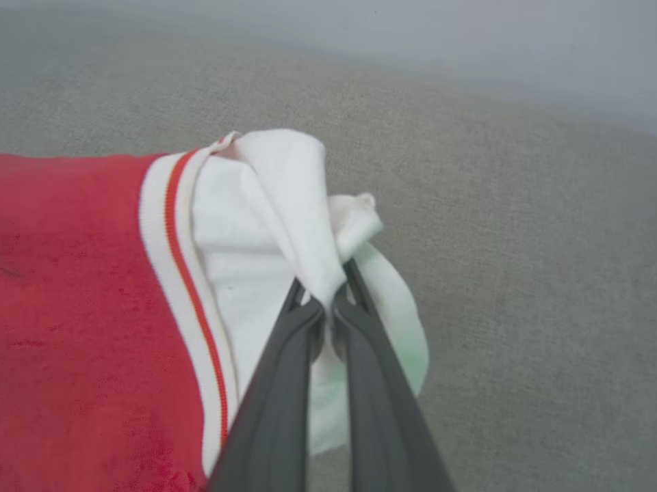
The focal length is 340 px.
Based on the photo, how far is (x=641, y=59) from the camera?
0.344 meters

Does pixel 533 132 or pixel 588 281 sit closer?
pixel 588 281

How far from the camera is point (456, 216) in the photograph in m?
0.248

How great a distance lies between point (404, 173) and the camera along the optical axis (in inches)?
10.36

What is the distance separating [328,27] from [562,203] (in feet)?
1.179

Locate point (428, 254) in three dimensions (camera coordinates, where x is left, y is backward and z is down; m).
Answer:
(-0.070, -0.236, 0.006)

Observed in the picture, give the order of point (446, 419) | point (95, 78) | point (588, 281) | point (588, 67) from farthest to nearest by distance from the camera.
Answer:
point (588, 67)
point (95, 78)
point (588, 281)
point (446, 419)

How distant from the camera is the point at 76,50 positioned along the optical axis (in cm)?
34.3

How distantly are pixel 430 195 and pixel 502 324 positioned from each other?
0.343ft

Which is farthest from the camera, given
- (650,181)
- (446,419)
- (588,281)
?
(650,181)

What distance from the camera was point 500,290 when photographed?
0.227m

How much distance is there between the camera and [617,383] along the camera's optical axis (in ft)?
0.674

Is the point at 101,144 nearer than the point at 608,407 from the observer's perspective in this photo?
No

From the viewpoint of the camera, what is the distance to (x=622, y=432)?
7.70 inches

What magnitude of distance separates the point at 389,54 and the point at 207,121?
0.918 ft

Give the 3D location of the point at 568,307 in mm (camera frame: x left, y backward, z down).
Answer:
(-162, -222, 42)

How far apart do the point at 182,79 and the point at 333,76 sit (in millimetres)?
145

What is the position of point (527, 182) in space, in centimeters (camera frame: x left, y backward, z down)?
(-15.7, -26.2, -5.1)

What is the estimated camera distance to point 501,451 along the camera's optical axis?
19.3 centimetres

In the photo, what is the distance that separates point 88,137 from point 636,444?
0.461 metres

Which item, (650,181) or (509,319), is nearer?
(509,319)

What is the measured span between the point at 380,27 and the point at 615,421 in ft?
1.476

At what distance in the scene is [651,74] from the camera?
1.164 feet
